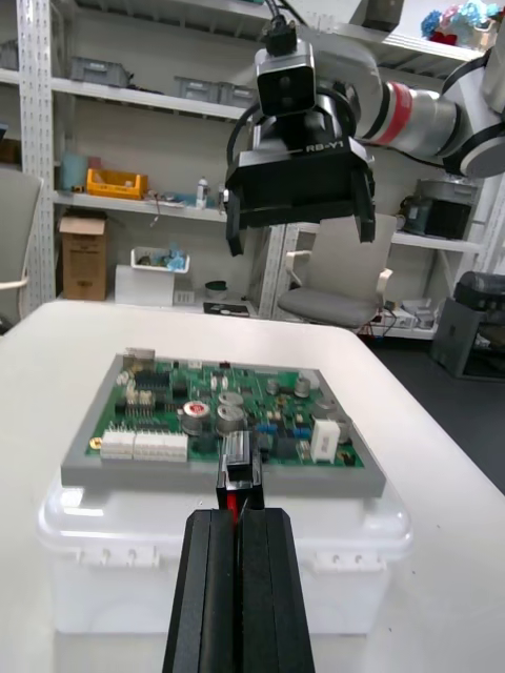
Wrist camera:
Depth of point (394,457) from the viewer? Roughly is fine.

54 cm

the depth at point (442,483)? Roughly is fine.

51 cm

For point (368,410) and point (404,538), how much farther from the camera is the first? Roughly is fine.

38 cm

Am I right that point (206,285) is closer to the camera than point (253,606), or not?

no

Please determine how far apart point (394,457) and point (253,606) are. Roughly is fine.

51 cm

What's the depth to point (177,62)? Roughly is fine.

265 cm

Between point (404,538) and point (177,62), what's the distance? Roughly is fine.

309 cm

